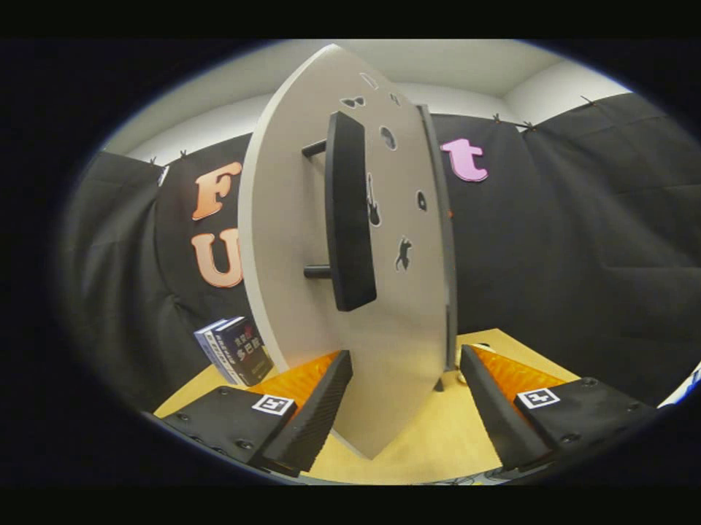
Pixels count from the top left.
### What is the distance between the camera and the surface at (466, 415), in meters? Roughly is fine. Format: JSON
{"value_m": 0.35}

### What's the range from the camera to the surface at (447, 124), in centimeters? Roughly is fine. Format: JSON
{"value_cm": 91}

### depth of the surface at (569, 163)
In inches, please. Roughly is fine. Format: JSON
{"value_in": 26}

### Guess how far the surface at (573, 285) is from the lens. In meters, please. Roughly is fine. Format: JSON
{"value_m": 0.73}

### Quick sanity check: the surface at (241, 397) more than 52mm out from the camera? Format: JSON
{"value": true}

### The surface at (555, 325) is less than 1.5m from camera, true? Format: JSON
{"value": true}

